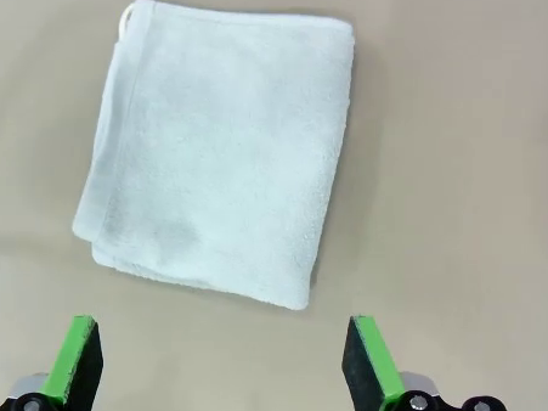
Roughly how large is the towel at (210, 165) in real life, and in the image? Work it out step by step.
Real size ≈ 20.5 cm
Opposite edges: (185, 285), (243, 13)
Size in pixels = √((243 − 185)² + (285 − 13)²) = 278 px
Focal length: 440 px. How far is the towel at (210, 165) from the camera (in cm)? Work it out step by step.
Distance = focal length × real size ÷ size in pixels = 440 × 20.5 ÷ 278 = 32.4 cm
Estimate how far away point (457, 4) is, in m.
0.246
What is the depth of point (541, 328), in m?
0.265
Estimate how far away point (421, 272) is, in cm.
28.7
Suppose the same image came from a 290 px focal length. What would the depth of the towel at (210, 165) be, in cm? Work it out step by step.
Distance = focal length × real size ÷ size in pixels = 290 × 20.5 ÷ 278 = 21.4 cm
